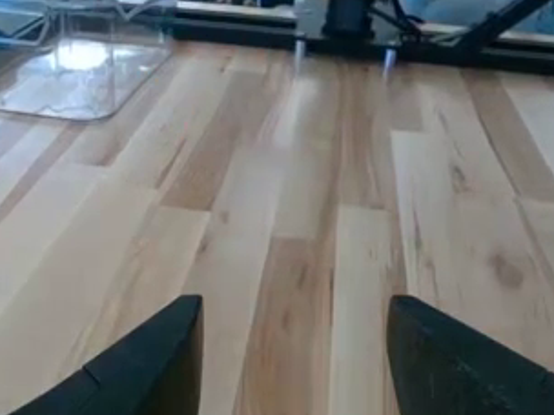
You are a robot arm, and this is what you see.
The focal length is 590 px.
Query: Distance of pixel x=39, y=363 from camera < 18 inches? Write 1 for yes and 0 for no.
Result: 1
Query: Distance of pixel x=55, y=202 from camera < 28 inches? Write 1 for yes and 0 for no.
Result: 1
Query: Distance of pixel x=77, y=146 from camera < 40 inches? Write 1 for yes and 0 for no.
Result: 1
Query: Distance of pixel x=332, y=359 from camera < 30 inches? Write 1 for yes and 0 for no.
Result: 1
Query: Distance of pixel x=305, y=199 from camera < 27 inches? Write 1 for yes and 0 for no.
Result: 1
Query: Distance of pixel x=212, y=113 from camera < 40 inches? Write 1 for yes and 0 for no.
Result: 1
